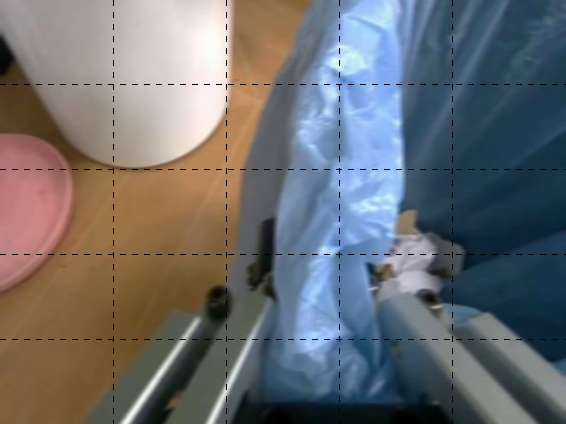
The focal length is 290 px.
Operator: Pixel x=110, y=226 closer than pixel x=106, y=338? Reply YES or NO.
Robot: NO
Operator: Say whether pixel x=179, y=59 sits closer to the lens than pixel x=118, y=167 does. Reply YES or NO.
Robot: YES
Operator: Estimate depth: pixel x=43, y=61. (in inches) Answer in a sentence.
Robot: That's 14.9 inches.
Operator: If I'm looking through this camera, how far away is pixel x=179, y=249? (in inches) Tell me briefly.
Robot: Approximately 18.9 inches.
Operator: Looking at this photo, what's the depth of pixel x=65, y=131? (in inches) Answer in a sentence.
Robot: Its depth is about 19.2 inches.
